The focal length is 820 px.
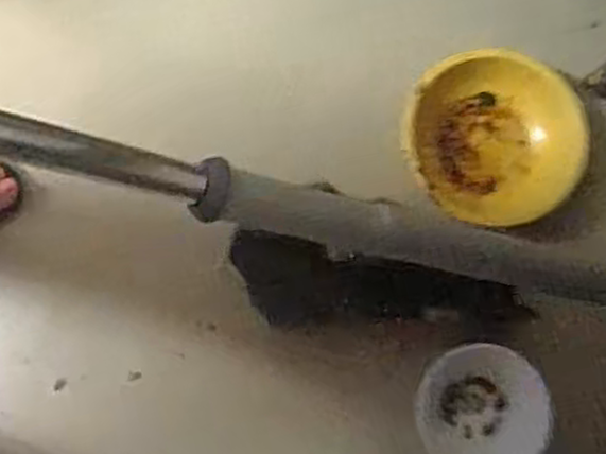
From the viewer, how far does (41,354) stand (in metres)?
0.939

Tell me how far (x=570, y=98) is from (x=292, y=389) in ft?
1.446

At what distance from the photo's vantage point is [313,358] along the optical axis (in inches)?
35.01

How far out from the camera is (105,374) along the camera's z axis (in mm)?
918

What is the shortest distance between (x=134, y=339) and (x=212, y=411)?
0.117 metres

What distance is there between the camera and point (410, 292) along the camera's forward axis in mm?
856

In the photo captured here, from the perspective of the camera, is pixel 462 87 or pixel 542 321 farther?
pixel 462 87

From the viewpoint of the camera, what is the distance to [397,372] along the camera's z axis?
0.865 m

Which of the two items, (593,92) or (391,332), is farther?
(593,92)

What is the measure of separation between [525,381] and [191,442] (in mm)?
364

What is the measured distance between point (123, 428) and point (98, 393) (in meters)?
0.047

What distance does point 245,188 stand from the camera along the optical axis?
51.0 centimetres

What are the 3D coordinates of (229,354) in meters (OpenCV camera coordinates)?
(-0.079, 0.138, 0.904)

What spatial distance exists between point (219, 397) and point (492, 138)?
419 millimetres

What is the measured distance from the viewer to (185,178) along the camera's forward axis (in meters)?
0.476

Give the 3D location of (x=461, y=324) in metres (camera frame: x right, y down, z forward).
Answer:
(0.163, 0.100, 0.843)

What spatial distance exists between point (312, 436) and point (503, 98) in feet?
1.420

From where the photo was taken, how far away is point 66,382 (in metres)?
0.919

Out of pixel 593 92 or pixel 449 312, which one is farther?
pixel 593 92

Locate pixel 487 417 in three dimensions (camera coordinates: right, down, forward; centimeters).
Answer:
(19.6, 20.2, 87.5)

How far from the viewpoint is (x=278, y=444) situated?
2.945ft
